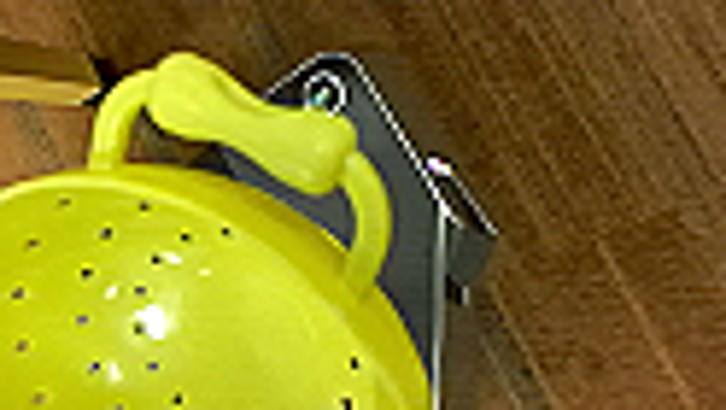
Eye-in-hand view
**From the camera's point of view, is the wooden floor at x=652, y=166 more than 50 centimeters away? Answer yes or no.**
yes

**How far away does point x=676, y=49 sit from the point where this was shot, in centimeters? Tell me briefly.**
The camera sees point x=676, y=49 at a depth of 81.0 centimeters.

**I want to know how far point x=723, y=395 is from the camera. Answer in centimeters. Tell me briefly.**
The range from the camera to point x=723, y=395 is 84.5 centimeters.

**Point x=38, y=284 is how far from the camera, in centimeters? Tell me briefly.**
Point x=38, y=284 is at a depth of 14.0 centimeters.

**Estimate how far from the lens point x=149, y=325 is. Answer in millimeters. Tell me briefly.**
Seen from the camera, point x=149, y=325 lies at a depth of 149 millimeters.

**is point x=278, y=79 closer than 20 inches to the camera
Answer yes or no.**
no

